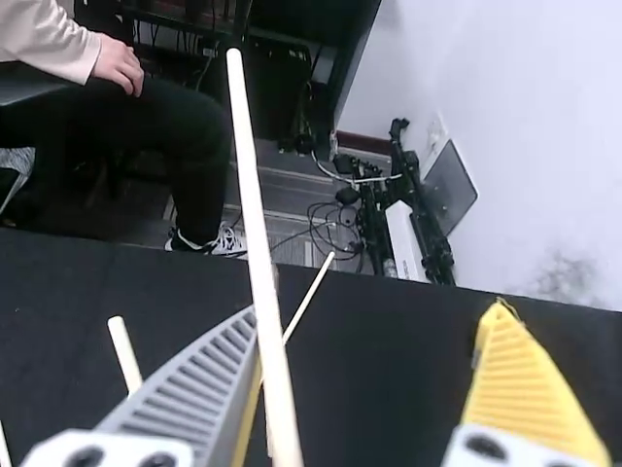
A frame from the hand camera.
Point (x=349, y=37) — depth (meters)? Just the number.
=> 1.63
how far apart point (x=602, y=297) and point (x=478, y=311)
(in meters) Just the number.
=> 0.49
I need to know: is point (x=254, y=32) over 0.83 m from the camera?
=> Yes.
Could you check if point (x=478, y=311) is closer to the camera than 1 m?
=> Yes.
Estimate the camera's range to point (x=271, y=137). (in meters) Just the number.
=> 1.80
